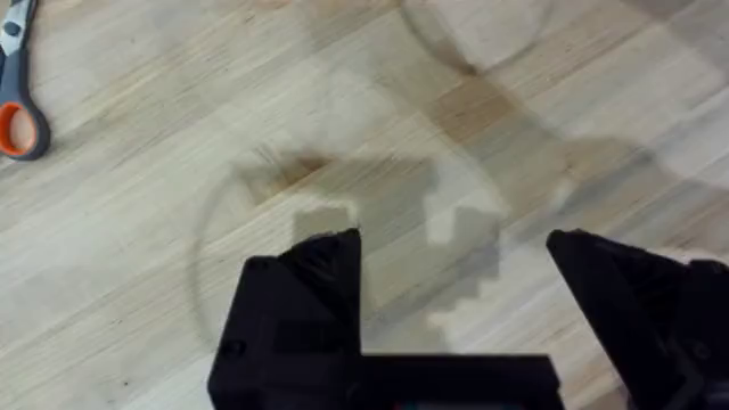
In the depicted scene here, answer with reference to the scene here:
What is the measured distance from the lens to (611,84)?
0.397 meters

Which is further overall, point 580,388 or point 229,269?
point 580,388

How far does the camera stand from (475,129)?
38.7 centimetres

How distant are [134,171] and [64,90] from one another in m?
0.091

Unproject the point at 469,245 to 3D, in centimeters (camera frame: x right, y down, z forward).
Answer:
(10.2, 3.4, 38.8)

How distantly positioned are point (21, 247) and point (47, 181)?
61mm

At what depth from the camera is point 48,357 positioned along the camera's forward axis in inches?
14.17

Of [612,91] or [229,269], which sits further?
[612,91]

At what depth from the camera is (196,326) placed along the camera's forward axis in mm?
369

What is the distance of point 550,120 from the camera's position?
39.2 cm

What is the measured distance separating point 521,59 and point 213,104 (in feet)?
0.939

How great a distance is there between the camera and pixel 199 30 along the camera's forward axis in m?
0.367

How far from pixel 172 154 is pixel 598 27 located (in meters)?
0.413

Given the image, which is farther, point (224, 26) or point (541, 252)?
point (541, 252)

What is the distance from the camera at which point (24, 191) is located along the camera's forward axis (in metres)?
0.358

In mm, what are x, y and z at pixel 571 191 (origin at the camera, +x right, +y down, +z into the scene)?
(200, -16, 395)

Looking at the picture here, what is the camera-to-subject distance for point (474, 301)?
38.8 centimetres

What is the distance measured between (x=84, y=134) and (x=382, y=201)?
0.875 feet

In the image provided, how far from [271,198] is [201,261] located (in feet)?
0.274

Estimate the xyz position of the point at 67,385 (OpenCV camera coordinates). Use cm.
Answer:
(-25.6, 15.4, 36.1)

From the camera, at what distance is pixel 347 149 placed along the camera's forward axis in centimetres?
37.8
